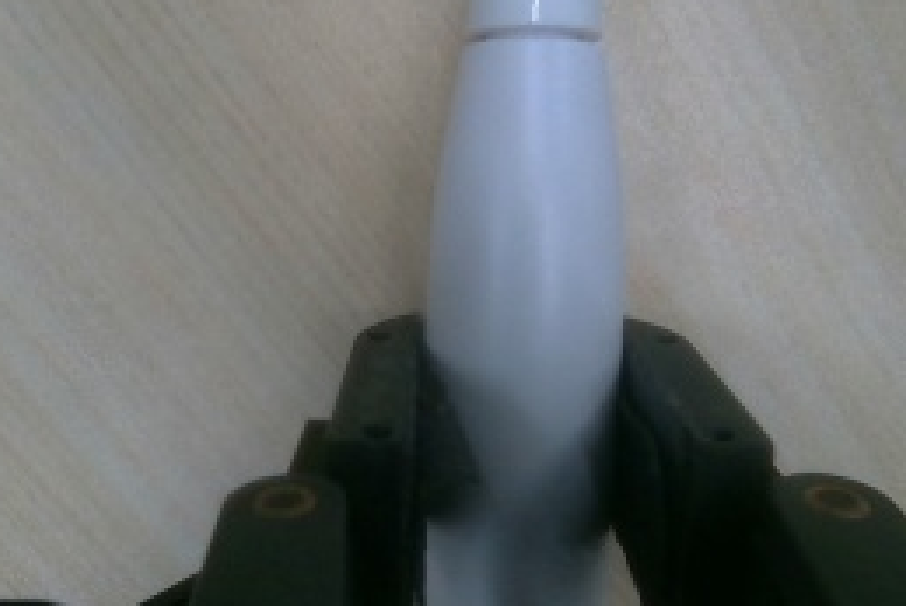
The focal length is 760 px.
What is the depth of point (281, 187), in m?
0.108
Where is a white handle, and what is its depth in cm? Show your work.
Position in the image: (526, 257)
Endpoints: (427, 324), (620, 327)
Size in the image = sqrt((620 - 427)^2 + (327 - 324)^2) = 193 px
Real size ≈ 2.1 cm
Depth = focal length * real size / size in the image = 760 * 2.1 / 193 = 8.3 cm
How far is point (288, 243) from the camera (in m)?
0.110
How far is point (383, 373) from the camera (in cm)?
8.1
